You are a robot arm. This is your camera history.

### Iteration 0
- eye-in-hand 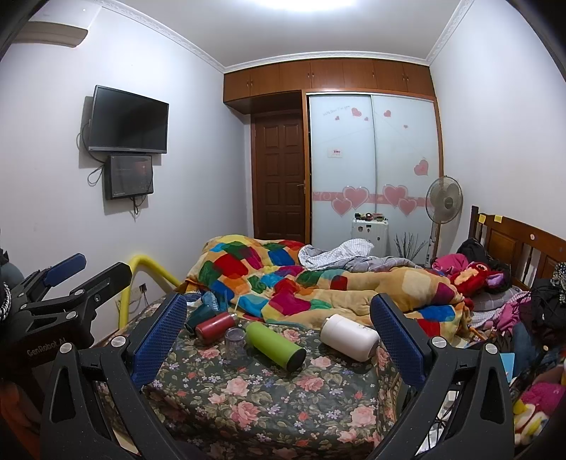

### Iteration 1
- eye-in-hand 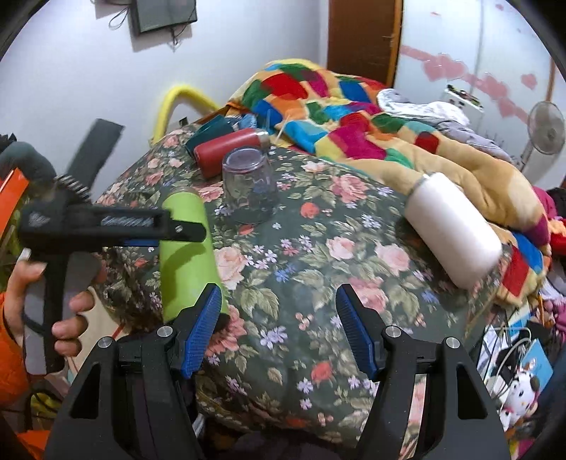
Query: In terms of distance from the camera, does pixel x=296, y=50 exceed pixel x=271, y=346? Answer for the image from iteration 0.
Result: yes
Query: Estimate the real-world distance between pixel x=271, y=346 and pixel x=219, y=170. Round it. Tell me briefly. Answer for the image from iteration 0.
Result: Pixel x=271, y=346 and pixel x=219, y=170 sit about 234 cm from each other.
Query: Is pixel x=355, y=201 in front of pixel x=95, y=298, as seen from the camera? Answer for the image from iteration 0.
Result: no
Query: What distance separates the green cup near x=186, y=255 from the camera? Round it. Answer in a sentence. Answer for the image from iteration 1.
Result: The camera is separated from the green cup near x=186, y=255 by 18 cm.
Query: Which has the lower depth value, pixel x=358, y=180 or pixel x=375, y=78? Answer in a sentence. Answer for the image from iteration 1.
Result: Comparing how far pixel x=358, y=180 and pixel x=375, y=78 are from the camera, the nearer is pixel x=358, y=180.
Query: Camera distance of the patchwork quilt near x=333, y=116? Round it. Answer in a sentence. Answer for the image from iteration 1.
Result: Along the camera's viewing axis, the patchwork quilt near x=333, y=116 is 69 cm out.
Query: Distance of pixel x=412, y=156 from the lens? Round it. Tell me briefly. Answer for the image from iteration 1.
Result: The depth at pixel x=412, y=156 is 51 cm.
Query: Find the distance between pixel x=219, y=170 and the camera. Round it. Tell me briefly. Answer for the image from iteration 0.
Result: The camera sees pixel x=219, y=170 at a depth of 247 cm.
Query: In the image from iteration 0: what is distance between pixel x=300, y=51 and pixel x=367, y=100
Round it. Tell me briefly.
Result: The distance from pixel x=300, y=51 to pixel x=367, y=100 is 96 cm.
